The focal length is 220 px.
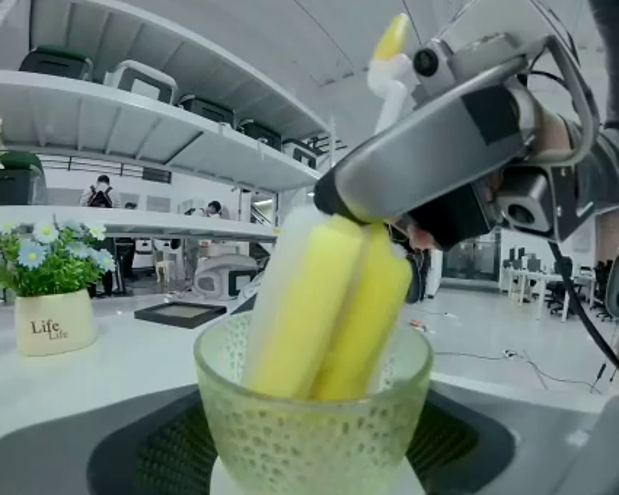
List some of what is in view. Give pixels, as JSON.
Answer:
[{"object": "green cup", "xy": [310, 412]}]

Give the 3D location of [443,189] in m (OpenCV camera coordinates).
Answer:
(0.044, -0.020, 0.066)

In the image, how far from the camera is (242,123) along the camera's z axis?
1.16m

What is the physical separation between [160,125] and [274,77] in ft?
5.29

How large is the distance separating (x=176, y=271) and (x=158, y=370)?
469.7 cm

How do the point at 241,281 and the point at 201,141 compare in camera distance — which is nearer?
the point at 201,141

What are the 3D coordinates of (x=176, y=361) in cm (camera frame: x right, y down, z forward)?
(-15.7, 12.9, 21.3)

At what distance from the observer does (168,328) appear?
1.054 feet

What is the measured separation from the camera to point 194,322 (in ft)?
1.13

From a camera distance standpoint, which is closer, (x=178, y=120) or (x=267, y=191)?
(x=178, y=120)

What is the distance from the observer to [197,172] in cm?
136.3

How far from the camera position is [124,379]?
16.0 centimetres

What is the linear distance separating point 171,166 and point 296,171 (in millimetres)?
774

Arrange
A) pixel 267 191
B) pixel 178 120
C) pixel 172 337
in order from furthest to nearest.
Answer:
pixel 267 191 > pixel 178 120 > pixel 172 337

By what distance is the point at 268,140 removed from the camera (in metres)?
1.24

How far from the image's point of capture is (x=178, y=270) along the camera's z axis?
4.12 meters

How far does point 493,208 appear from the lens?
0.13 metres

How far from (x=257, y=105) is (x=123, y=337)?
148.3cm
